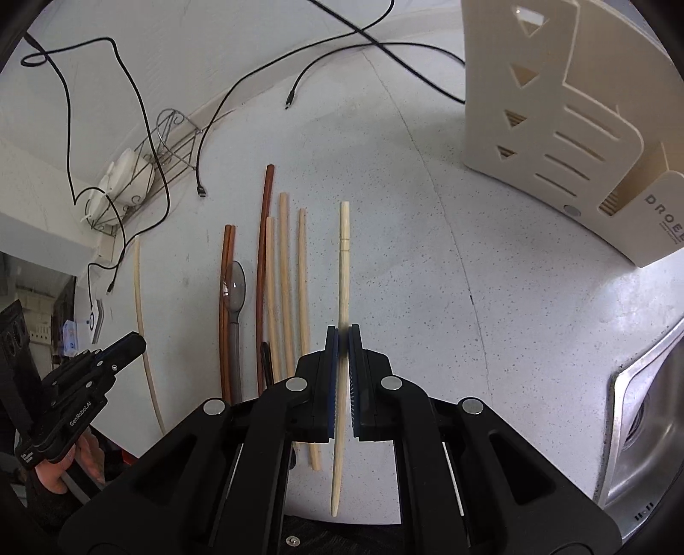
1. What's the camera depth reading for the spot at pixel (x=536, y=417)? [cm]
about 13.3 centimetres
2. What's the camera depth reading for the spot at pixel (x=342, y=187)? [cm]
about 23.5 centimetres
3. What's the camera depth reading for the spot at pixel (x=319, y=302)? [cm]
about 21.7 centimetres
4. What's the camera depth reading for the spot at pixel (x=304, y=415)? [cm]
about 7.0 centimetres
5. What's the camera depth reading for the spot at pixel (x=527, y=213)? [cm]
about 17.0 centimetres
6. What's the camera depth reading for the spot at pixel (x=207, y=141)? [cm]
about 34.7 centimetres
